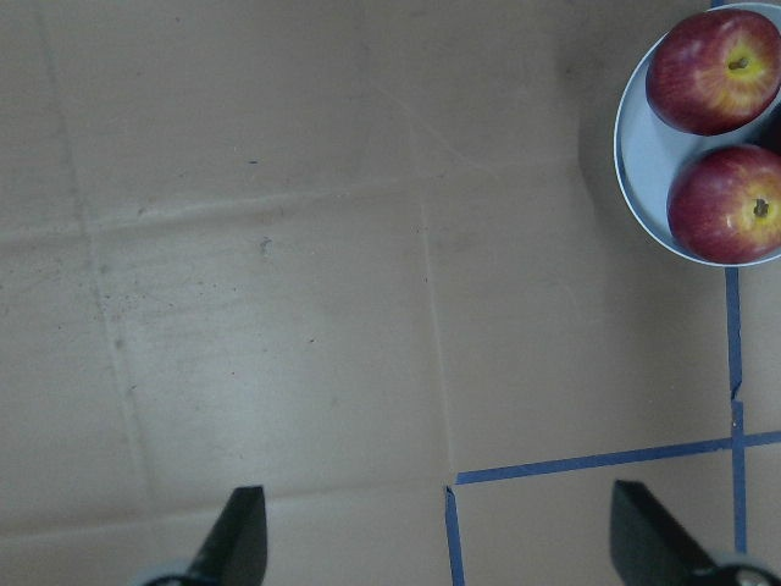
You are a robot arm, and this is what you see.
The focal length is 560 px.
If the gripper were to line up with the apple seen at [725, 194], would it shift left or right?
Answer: right
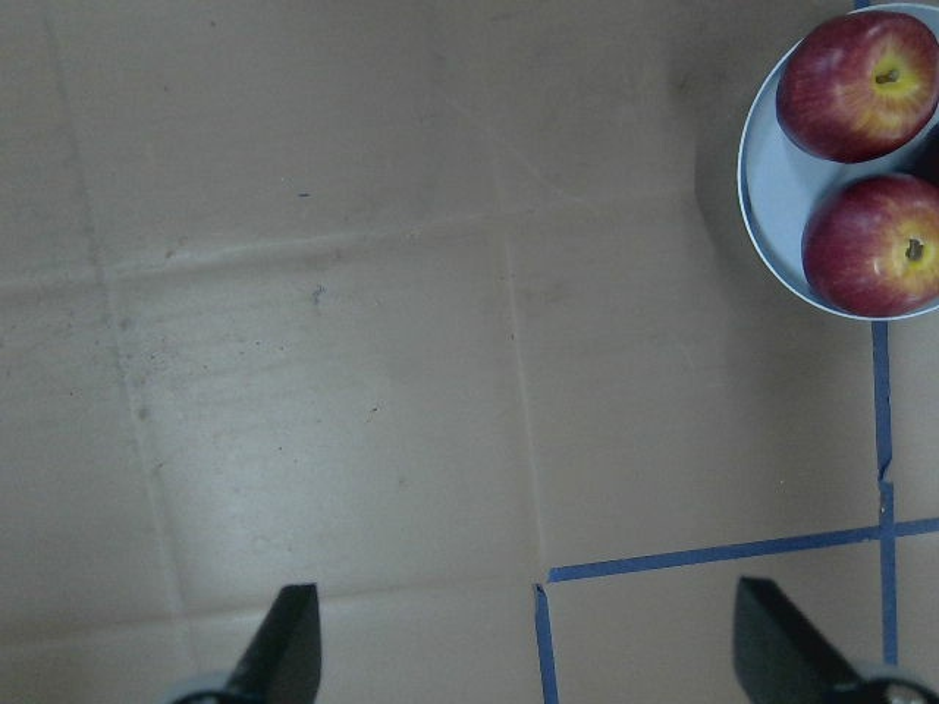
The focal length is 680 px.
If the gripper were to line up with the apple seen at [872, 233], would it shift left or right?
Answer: right
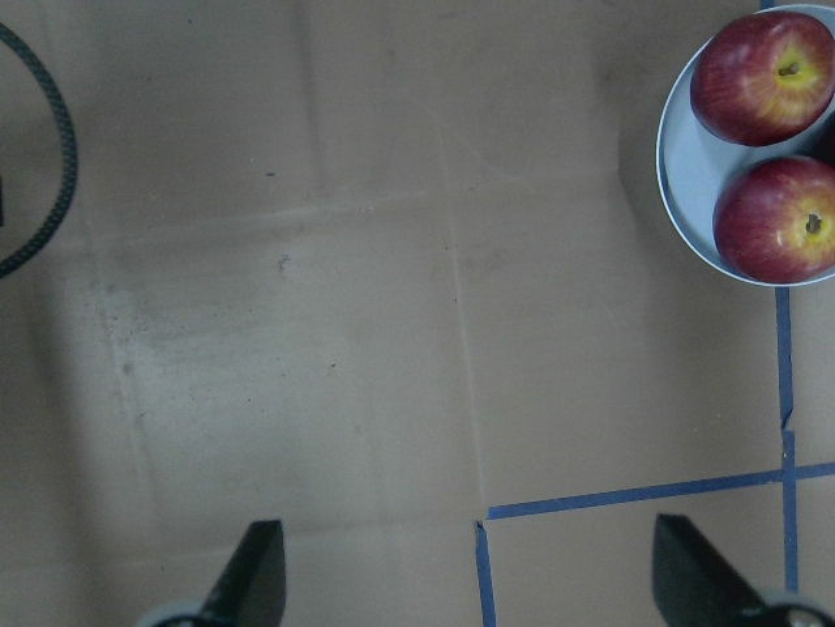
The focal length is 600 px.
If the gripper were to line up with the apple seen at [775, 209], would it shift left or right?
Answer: right
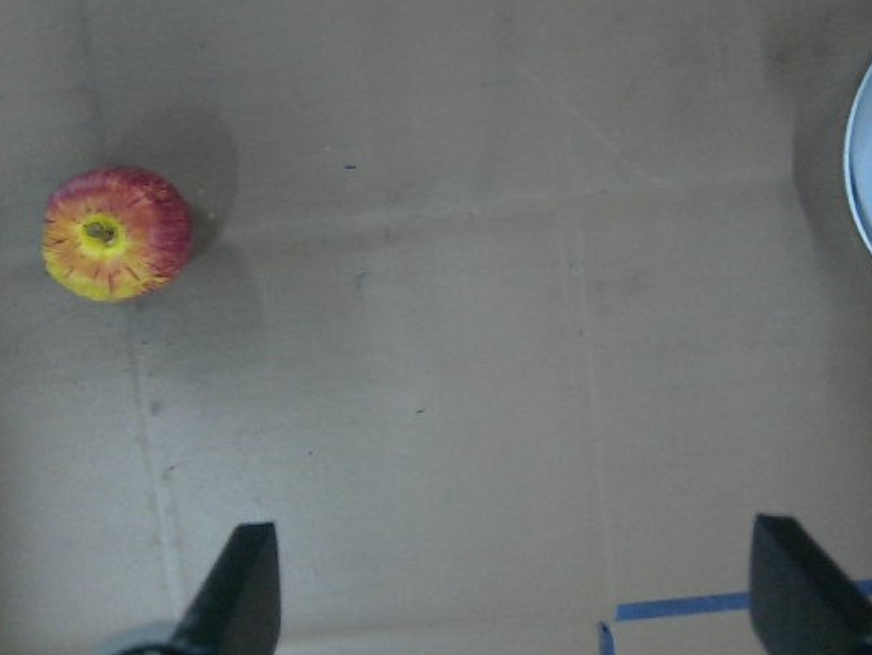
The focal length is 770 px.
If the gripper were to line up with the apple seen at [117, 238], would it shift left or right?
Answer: left
